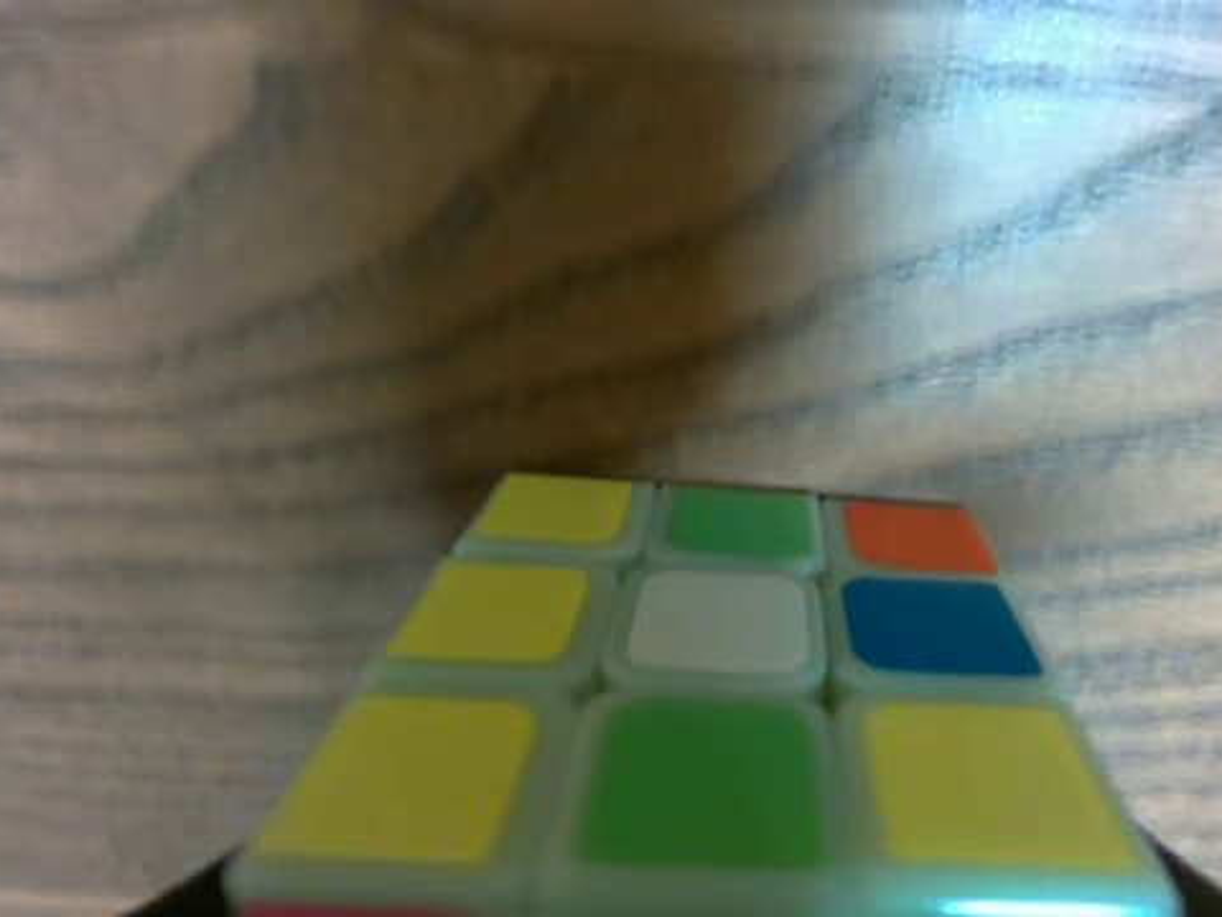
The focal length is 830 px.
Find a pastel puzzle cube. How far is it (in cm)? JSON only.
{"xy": [994, 831], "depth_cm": 5.9}
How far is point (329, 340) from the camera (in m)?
0.094
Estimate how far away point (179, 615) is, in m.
0.109
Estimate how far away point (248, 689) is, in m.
0.113
